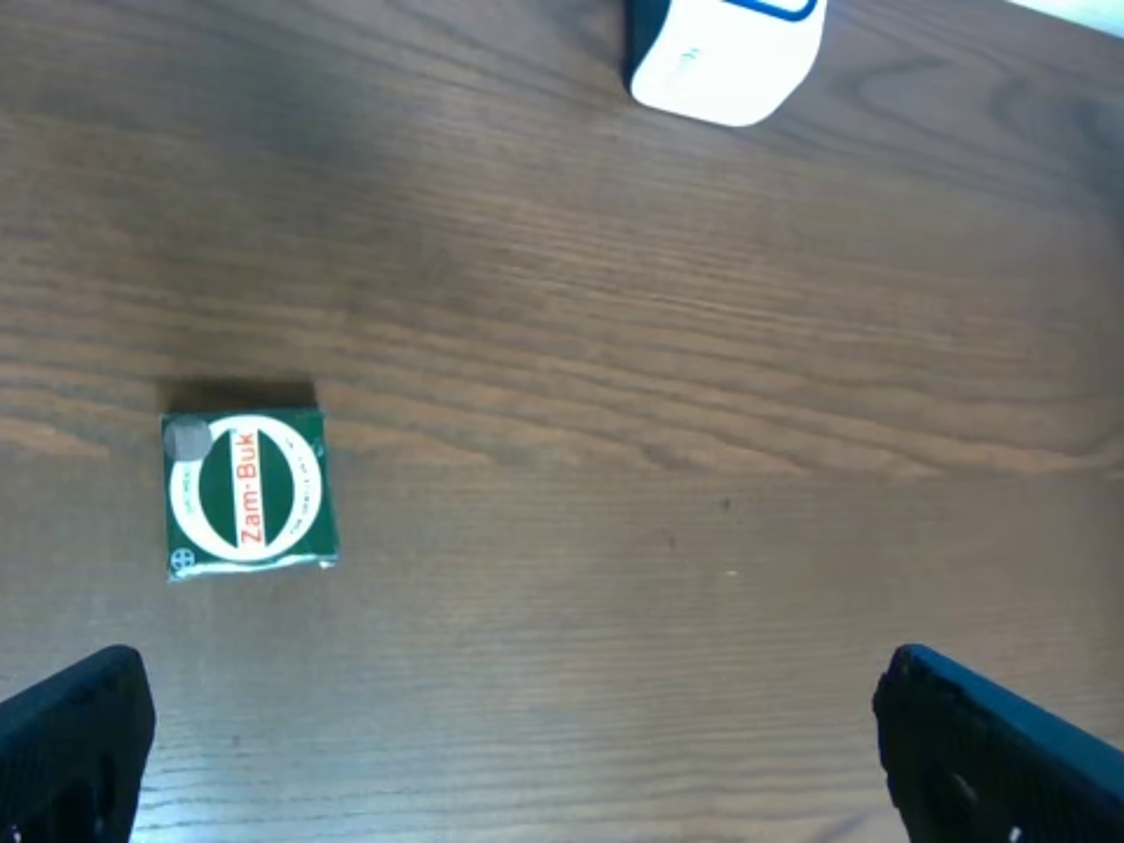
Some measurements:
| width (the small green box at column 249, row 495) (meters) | 0.06 |
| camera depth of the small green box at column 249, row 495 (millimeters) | 293 |
